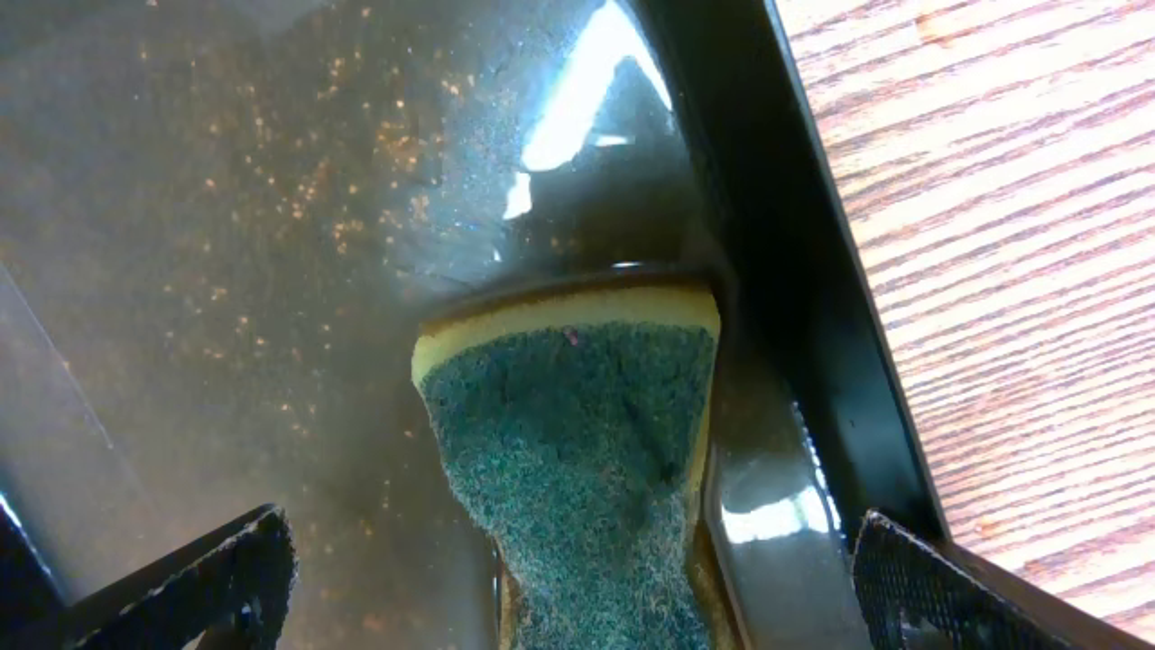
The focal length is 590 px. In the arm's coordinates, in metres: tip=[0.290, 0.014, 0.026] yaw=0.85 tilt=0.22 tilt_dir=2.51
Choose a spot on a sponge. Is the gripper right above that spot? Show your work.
Sponge: at (578, 434)
Spot straight below the gripper: (571, 529)
Error right in the picture ≈ 0.001 m
Error up in the picture ≈ 0.017 m
Picture right, in the arm's axes = (cos(yaw), sin(yaw)) = (cos(0.85), sin(0.85)) = (0.660, 0.751)
Picture up, in the arm's axes = (-sin(yaw), cos(yaw)) = (-0.751, 0.660)
Move = error right × picture right + error up × picture up = 0.001 × (0.660, 0.751) + 0.017 × (-0.751, 0.660) = (-0.012, 0.012) m
Target = tip + move = (0.290, 0.014) + (-0.012, 0.012) = (0.278, 0.026) m
Length of the move = √((-0.012)² + 0.012²) = 0.017 m
Lined up (within 0.02 m)? 0.017 < 0.02, so yes
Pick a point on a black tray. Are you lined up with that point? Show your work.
Black tray: at (776, 235)
Spot straight below the gripper: (571, 529)
Error right in the picture ≈ 0.040 m
Error up in the picture ≈ 0.047 m
Picture right, in the arm's axes = (cos(yaw), sin(yaw)) = (cos(0.85), sin(0.85)) = (0.660, 0.751)
Picture up, in the arm's axes = (-sin(yaw), cos(yaw)) = (-0.751, 0.660)
Move = error right × picture right + error up × picture up = 0.040 × (0.660, 0.751) + 0.047 × (-0.751, 0.660) = (-0.009, 0.061) m
Target = tip + move = (0.290, 0.014) + (-0.009, 0.061) = (0.281, 0.075) m
Length of the move = √((-0.009)² + 0.061²) = 0.062 m
Lined up (within 0.02 m)? 0.062 ≥ 0.02, so no
